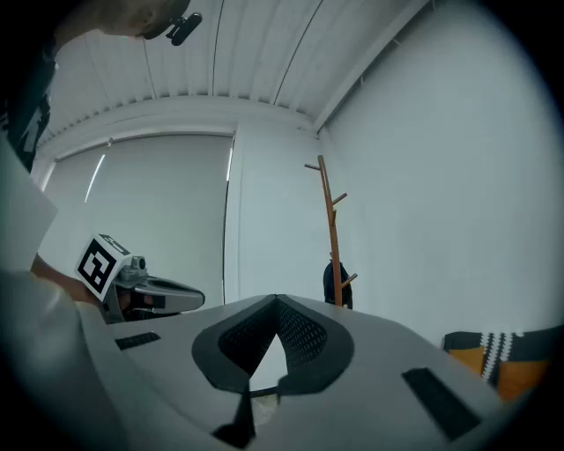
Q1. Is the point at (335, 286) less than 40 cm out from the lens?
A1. nope

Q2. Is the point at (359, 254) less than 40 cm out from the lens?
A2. nope

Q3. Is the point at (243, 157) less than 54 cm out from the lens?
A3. nope

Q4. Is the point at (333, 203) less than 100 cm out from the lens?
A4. yep

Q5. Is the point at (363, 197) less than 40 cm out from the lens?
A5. nope

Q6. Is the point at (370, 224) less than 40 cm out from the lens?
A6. nope

